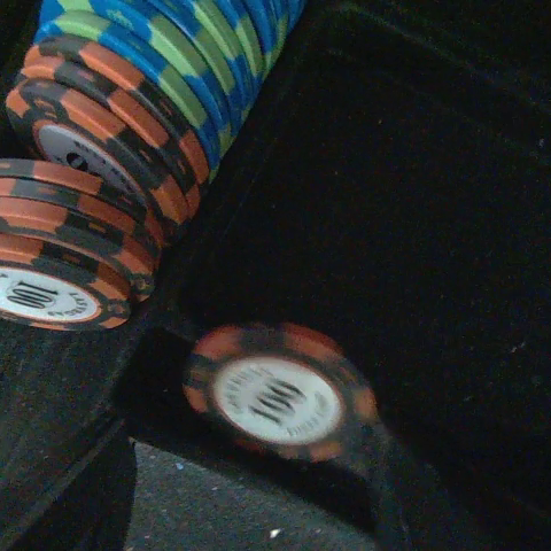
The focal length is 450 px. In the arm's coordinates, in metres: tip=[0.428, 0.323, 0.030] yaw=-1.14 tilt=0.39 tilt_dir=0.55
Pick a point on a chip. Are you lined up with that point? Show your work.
Chip: at (22, 280)
Spot straight below the gripper: (251, 434)
Error right in the picture: about -0.042 m
Error up in the picture: about 0.034 m
Picture right, in the arm's axes = (cos(yaw), sin(yaw)) = (cos(-1.14), sin(-1.14)) = (0.418, -0.909)
Picture up, in the arm's axes = (-sin(yaw), cos(yaw)) = (0.909, 0.418)
Move = error right * picture right + error up * picture up = -0.042 * (0.418, -0.909) + 0.034 * (0.909, 0.418) = (0.013, 0.052) m
Target = tip + move = (0.428, 0.323) + (0.013, 0.052) = (0.441, 0.375) m
Distance to move = sqrt(0.013^2 + 0.052^2) = 0.054 m
Lined up (within 0.02 m)? 0.054 >= 0.02, so no
